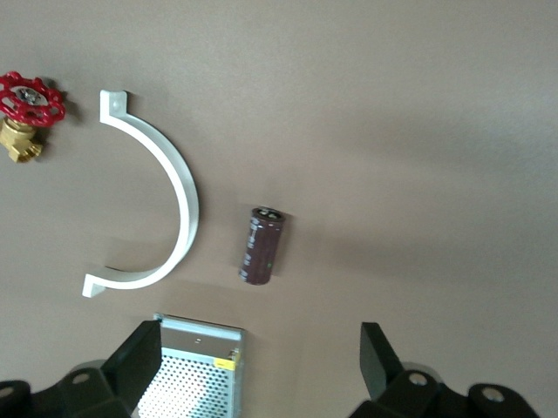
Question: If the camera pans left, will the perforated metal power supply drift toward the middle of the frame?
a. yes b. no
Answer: a. yes

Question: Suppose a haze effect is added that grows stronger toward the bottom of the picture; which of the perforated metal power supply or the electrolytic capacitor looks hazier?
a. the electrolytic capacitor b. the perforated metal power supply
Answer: b. the perforated metal power supply

